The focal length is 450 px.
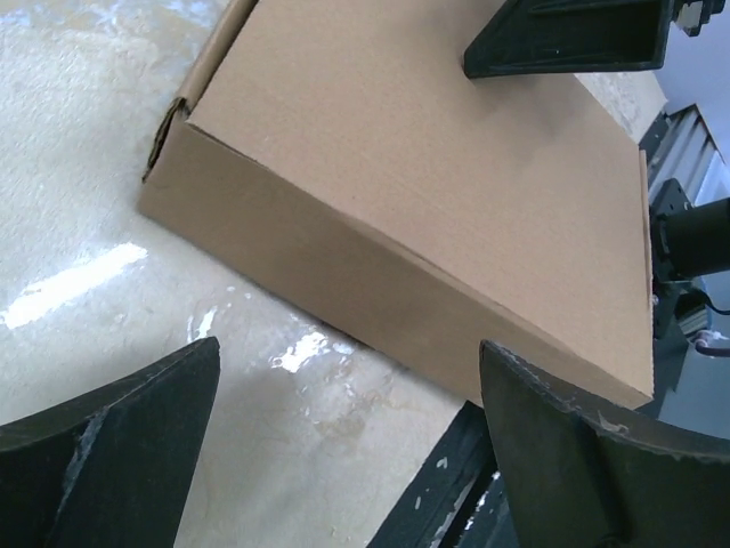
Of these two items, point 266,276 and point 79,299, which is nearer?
point 79,299

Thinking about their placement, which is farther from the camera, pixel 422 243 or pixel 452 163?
pixel 452 163

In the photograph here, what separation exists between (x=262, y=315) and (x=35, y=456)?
127 mm

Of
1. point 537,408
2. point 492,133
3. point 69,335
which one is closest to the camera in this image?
point 537,408

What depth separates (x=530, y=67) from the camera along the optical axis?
192 mm

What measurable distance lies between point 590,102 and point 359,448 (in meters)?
0.249

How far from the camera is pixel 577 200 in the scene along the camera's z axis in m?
0.236

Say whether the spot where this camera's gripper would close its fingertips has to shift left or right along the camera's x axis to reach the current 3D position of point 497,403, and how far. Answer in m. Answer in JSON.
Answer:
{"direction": "right", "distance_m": 0.045}

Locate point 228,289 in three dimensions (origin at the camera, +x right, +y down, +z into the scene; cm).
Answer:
(-6.1, 0.5, 18.7)

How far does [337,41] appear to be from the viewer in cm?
16.7

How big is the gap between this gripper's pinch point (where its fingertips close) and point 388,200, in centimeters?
5.6

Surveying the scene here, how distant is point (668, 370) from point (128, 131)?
433 mm

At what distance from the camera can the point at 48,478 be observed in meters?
0.069

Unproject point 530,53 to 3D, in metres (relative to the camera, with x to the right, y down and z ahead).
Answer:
(0.069, -0.097, 0.191)

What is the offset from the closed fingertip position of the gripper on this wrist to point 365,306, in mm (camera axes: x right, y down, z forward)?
(5, -12, 42)

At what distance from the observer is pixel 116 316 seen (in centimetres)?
16.1

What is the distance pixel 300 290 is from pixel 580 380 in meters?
0.137

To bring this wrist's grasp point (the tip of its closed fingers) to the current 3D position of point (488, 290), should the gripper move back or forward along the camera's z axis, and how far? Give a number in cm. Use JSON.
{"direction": "forward", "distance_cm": 2.9}

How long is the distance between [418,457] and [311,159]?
0.156 m

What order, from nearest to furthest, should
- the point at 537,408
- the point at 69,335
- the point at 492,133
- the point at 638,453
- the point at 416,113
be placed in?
the point at 638,453 → the point at 537,408 → the point at 69,335 → the point at 416,113 → the point at 492,133

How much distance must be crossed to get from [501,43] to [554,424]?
169 mm

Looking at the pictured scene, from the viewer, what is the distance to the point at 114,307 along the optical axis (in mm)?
161

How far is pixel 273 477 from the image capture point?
0.592 feet

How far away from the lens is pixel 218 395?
176 millimetres

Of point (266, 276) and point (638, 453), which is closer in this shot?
point (638, 453)

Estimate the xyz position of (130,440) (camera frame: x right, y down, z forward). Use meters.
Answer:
(-0.051, 0.034, 0.093)

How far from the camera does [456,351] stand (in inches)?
8.07
